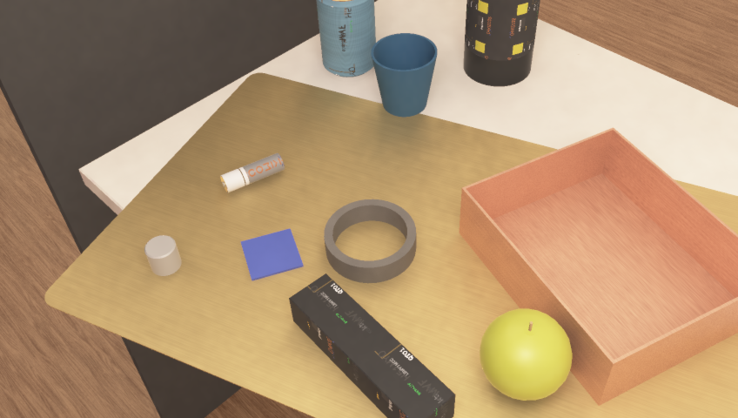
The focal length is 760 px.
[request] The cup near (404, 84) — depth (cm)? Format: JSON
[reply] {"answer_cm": 88.4}
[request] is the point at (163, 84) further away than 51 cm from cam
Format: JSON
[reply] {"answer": true}
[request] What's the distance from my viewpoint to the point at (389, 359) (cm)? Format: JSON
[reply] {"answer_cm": 64.6}
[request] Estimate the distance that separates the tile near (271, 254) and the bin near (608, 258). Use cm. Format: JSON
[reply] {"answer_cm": 34.0}
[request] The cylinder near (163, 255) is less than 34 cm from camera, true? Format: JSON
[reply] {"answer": false}
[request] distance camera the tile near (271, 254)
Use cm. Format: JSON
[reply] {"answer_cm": 78.0}
